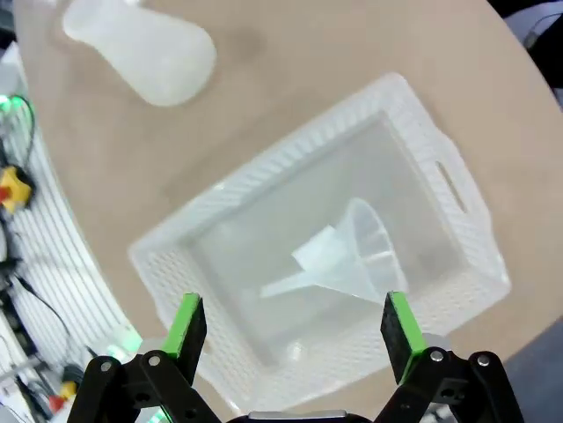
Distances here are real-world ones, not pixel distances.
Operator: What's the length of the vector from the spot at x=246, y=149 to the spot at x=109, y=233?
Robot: 0.212m
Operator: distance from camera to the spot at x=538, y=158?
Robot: 0.276m
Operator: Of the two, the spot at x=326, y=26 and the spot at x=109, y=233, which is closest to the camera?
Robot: the spot at x=326, y=26
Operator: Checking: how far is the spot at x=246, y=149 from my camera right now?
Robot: 0.330m
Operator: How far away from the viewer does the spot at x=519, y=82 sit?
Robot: 0.270m
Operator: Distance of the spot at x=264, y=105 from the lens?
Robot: 0.322m
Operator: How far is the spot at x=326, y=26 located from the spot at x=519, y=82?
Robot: 0.231m
